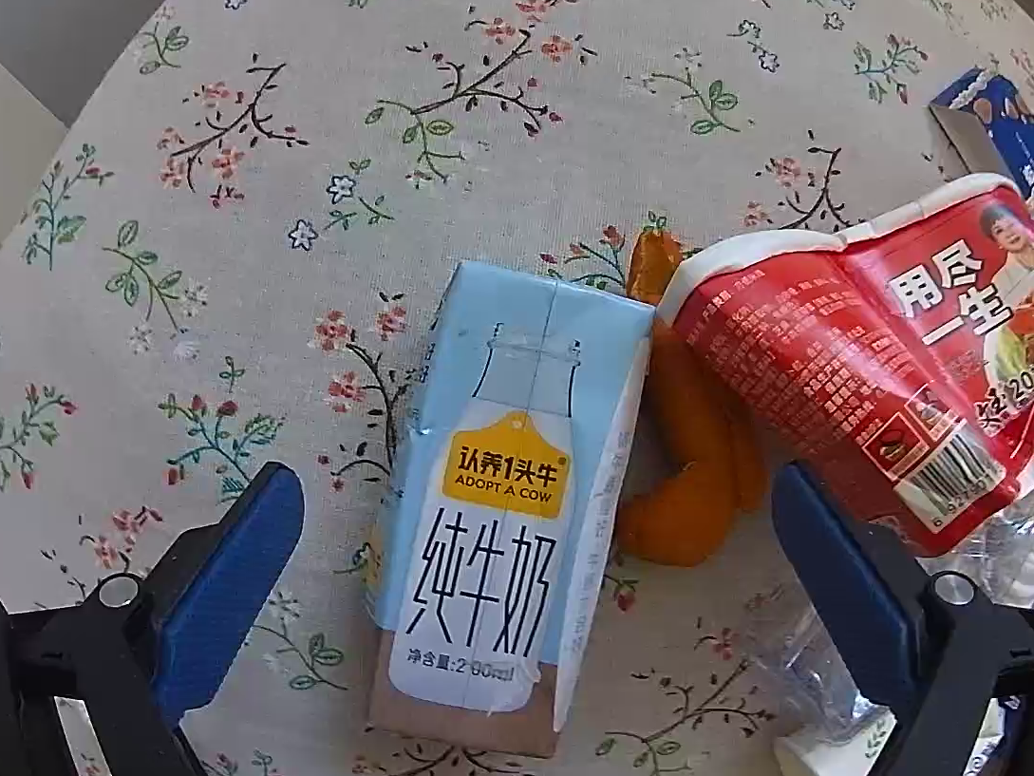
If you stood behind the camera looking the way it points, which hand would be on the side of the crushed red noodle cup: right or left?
right
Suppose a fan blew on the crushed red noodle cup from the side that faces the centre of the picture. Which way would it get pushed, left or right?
right
